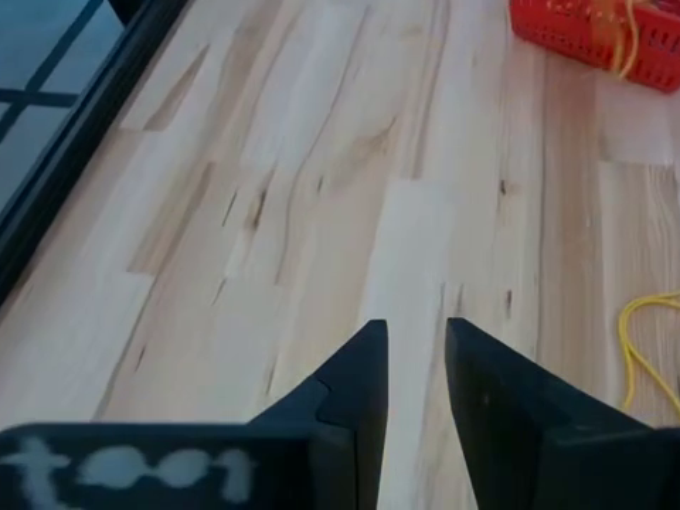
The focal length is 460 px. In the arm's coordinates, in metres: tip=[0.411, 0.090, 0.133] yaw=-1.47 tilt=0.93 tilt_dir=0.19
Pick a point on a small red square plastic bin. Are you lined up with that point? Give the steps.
Small red square plastic bin: at (679, 37)
Going straight down, the gripper lands at: (430, 450)
Error right in the picture ≈ 0.163 m
Error up in the picture ≈ 0.219 m
Picture right, in the arm's axes = (cos(yaw), sin(yaw)) = (cos(-1.47), sin(-1.47)) = (0.101, -0.995)
Picture up, in the arm's axes = (-sin(yaw), cos(yaw)) = (0.995, 0.101)
Move = error right × picture right + error up × picture up = 0.163 × (0.101, -0.995) + 0.219 × (0.995, 0.101) = (0.234, -0.140) m
Goal = tip + move = (0.411, 0.090) + (0.234, -0.140) = (0.645, -0.050) m
Distance to move = √(0.234² + (-0.140)²) = 0.273 m
Lined up (within 0.02 m)? 0.273 ≥ 0.02, so no
